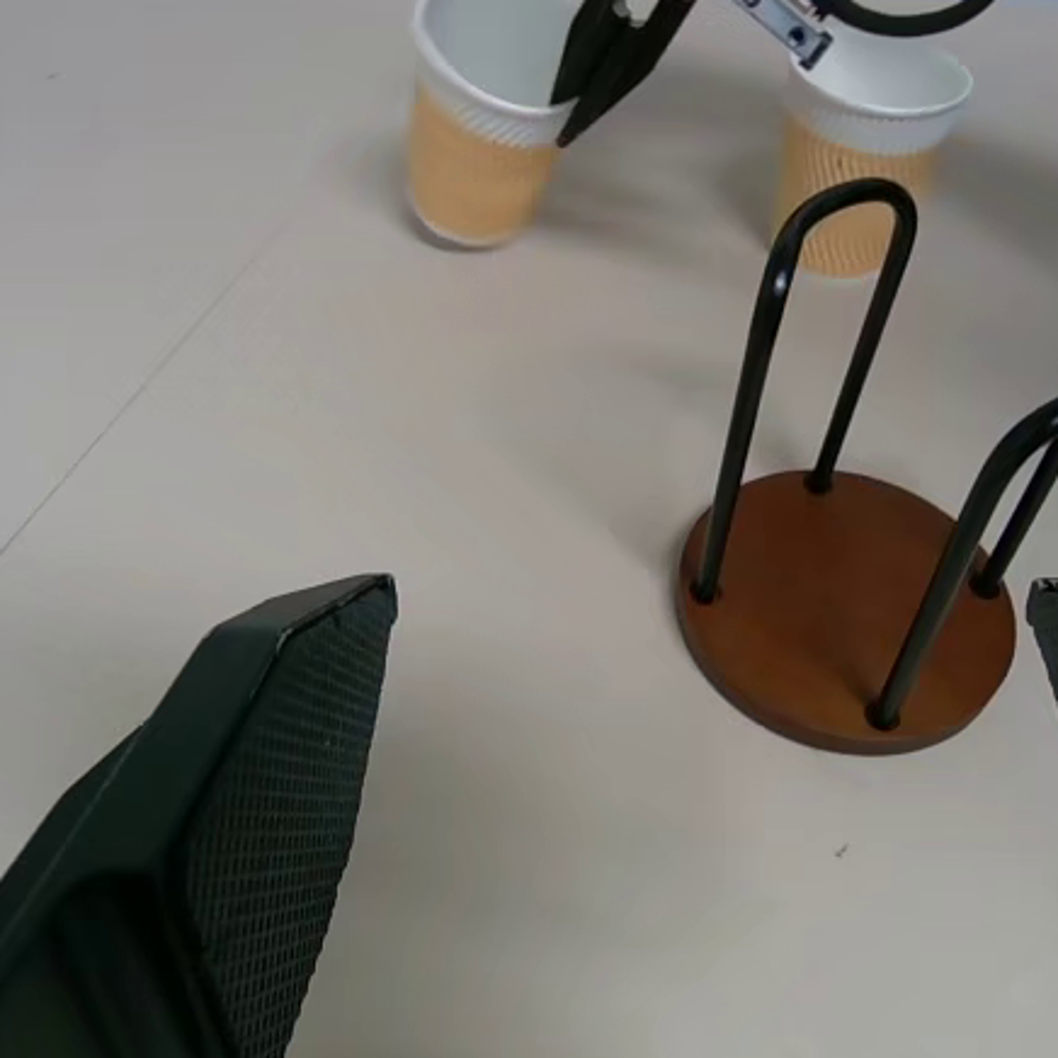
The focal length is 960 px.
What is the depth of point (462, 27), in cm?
37.2
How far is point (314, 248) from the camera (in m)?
0.415
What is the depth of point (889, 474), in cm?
34.0
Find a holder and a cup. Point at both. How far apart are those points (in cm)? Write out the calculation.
Holder: at (838, 617), depth ≈ 28.8 cm
Cup: at (493, 27), depth ≈ 37.6 cm
Gap across the image ≈ 25.3 cm
Depth gap = 37.6 − 28.8 = 8.8 cm
Distance = √(gap across the image² + depth gap²) = √(25.3² + 8.8²) = 26.8 cm
